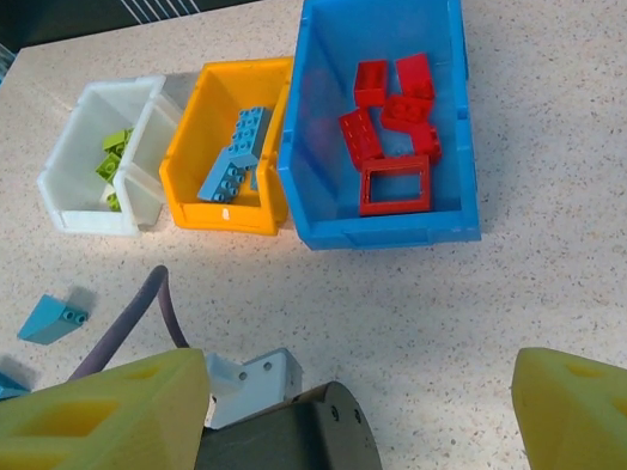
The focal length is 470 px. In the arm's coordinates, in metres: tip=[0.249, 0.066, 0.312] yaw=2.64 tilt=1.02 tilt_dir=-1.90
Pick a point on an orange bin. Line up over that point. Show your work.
Orange bin: at (225, 219)
Spot straight below the gripper: (474, 446)
Offset right in the picture ≈ -0.212 m
Offset up in the picture ≈ 0.201 m
Picture right, in the arm's axes = (cos(yaw), sin(yaw)) = (cos(2.64), sin(2.64)) = (-0.877, 0.481)
Picture up, in the arm's axes = (-sin(yaw), cos(yaw)) = (-0.481, -0.877)
Move = offset right * picture right + offset up * picture up = -0.212 * (-0.877, 0.481) + 0.201 * (-0.481, -0.877) = (0.089, -0.278) m
New position = tip + move = (0.249, 0.066) + (0.089, -0.278) = (0.338, -0.212) m
Length of the move = sqrt(0.089^2 + (-0.278)^2) = 0.292 m
Lined up before the move (within 0.02 m)? 0.292 >= 0.02, so no
